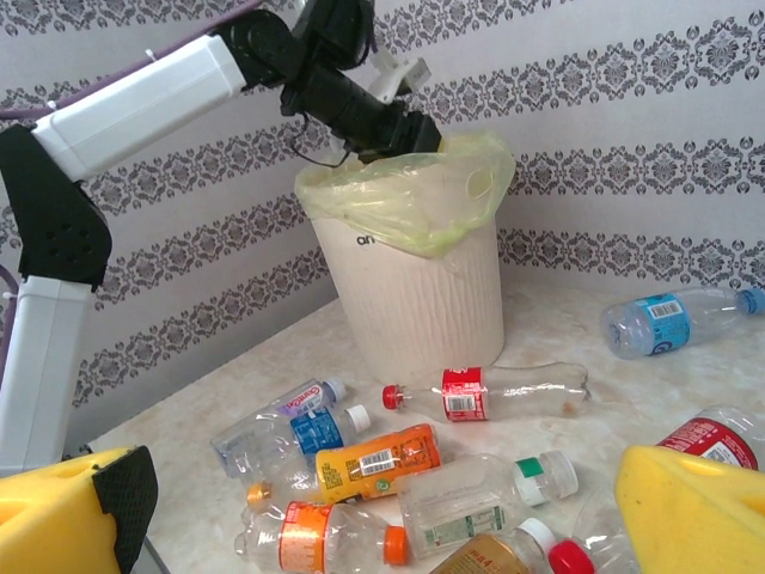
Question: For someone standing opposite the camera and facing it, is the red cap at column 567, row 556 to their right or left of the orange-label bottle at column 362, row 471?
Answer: left

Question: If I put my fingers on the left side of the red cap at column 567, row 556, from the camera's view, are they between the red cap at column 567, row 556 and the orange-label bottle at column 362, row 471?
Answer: yes

